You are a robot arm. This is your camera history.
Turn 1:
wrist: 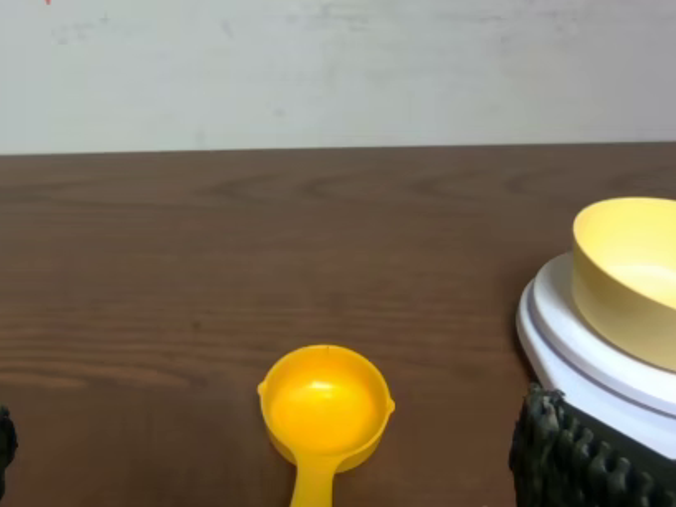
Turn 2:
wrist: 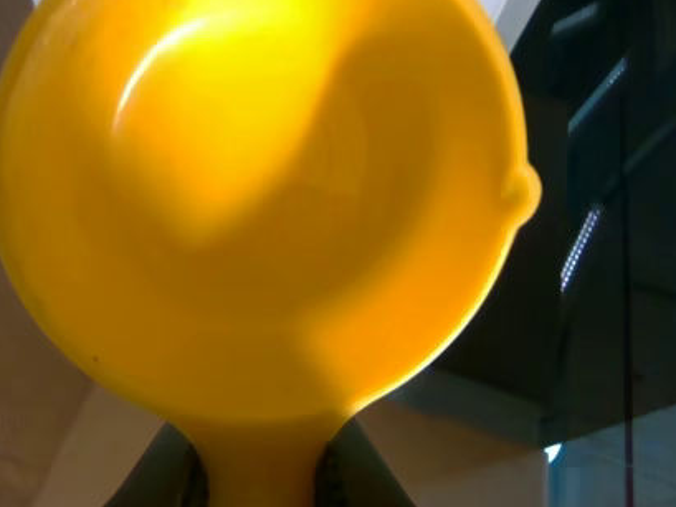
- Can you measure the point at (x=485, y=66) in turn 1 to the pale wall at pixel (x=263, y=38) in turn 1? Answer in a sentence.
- The real-world distance between the point at (x=485, y=66) in turn 1 and the pale wall at pixel (x=263, y=38) in turn 1 is approximately 23.8 cm.
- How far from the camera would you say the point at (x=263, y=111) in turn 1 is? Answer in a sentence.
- Measured from the camera, the point at (x=263, y=111) in turn 1 is 57.8 cm away.
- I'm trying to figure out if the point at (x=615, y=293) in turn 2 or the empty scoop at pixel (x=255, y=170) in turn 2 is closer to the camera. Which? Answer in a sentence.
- Comparing the point at (x=615, y=293) in turn 2 and the empty scoop at pixel (x=255, y=170) in turn 2, the smaller distance from the camera belongs to the empty scoop at pixel (x=255, y=170) in turn 2.
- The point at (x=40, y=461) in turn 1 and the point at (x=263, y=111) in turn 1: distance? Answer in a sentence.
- The segment joining the point at (x=40, y=461) in turn 1 and the point at (x=263, y=111) in turn 1 has a length of 41.8 cm.
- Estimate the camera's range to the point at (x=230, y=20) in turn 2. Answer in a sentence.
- The camera's distance to the point at (x=230, y=20) in turn 2 comes out to 8.4 cm.
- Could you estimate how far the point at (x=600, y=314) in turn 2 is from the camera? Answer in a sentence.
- In camera coordinates, the point at (x=600, y=314) in turn 2 has a depth of 294.5 cm.
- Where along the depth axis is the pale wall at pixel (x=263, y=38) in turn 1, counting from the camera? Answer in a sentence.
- The z-distance from the camera to the pale wall at pixel (x=263, y=38) in turn 1 is 53.5 cm.
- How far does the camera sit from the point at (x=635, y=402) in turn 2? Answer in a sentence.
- Measured from the camera, the point at (x=635, y=402) in turn 2 is 278.4 cm away.
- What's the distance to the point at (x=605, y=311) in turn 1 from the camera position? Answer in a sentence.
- The z-distance from the camera to the point at (x=605, y=311) in turn 1 is 30.7 cm.
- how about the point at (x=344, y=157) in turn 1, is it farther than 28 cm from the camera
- Yes
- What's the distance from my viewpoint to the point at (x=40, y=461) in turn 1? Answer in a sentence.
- The point at (x=40, y=461) in turn 1 lies at roughly 26.2 cm from the camera.
